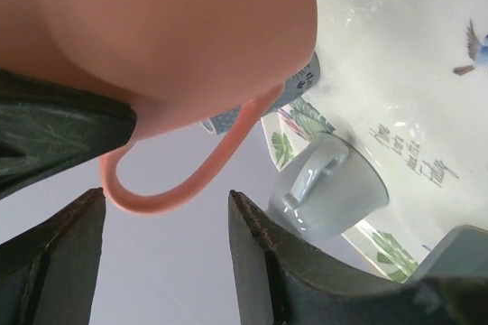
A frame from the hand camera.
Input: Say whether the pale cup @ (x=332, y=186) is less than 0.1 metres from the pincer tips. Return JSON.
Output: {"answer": false}
